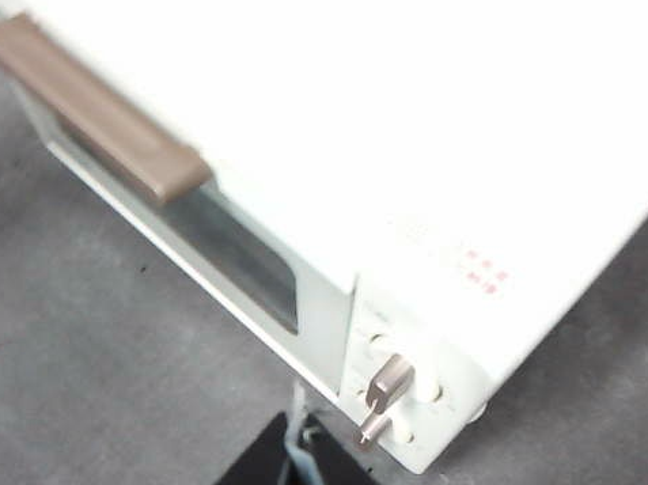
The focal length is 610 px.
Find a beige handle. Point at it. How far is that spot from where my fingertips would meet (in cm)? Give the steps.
Where the fingertips would meet: pixel (296, 427), depth ≈ 13.4 cm
Beige handle: pixel (148, 158), depth ≈ 25.9 cm
Ahead = object depth − fingertip depth = 25.9 − 13.4 = 12.5 cm
Right of the fingertips ≈ -6.3 cm
Down from the fingertips ≈ -9.0 cm
Total distance = √(ahead² + right² + down²) = √(12.5² + (-6.3)² + (-9.0)²) = 16.6 cm
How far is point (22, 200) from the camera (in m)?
0.475
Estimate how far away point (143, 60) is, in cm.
26.5
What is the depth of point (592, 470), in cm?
38.5
